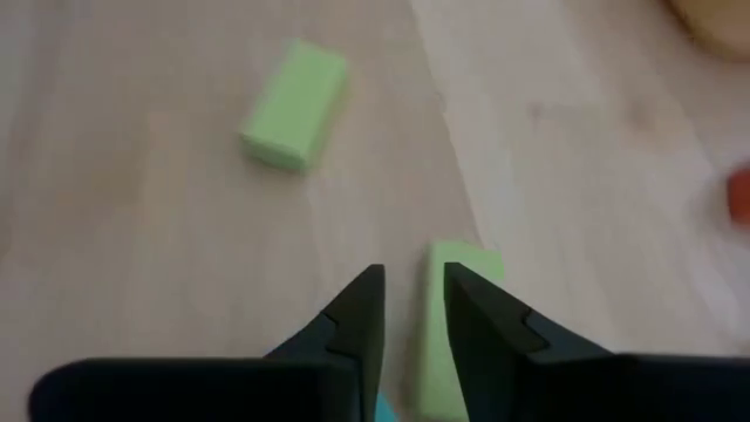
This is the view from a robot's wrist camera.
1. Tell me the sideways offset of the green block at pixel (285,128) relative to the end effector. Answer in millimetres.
Left 49 mm
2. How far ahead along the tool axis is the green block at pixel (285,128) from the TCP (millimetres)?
66 mm
